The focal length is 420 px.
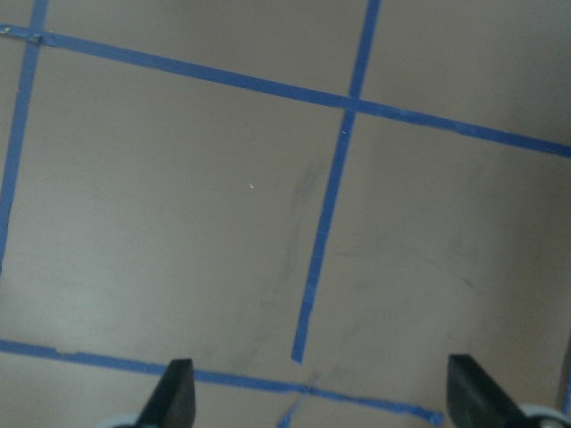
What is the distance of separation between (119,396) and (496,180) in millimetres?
352

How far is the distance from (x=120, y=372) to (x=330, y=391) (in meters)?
0.170

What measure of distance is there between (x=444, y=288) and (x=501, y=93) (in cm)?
16.3

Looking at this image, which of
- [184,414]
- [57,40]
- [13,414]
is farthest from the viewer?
[13,414]

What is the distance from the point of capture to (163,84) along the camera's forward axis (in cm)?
31.4

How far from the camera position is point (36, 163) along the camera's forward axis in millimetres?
313

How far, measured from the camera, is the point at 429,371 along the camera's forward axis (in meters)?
0.351

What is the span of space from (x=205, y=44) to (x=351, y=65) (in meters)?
0.112

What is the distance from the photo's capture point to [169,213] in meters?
0.323

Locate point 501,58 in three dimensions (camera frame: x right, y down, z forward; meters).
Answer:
(0.171, -0.123, 0.331)

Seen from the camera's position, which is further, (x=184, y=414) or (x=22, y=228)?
(x=22, y=228)

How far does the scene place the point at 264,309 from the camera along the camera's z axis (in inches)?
13.21

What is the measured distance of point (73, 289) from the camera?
0.323 m

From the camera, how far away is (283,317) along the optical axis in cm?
33.7

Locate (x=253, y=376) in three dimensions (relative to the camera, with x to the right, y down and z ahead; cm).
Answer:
(-2.6, 13.2, 34.0)

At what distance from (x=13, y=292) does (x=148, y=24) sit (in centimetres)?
22.9

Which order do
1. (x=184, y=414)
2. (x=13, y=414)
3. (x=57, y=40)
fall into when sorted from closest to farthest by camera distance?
(x=184, y=414) → (x=57, y=40) → (x=13, y=414)

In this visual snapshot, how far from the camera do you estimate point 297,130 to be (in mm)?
324

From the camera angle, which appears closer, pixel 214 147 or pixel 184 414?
pixel 184 414

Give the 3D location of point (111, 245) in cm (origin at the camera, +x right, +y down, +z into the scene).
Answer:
(-13.5, 2.4, 32.2)

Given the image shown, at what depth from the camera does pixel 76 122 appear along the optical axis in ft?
1.024

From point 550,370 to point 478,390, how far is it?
0.307m

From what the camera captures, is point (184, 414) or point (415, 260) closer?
point (184, 414)
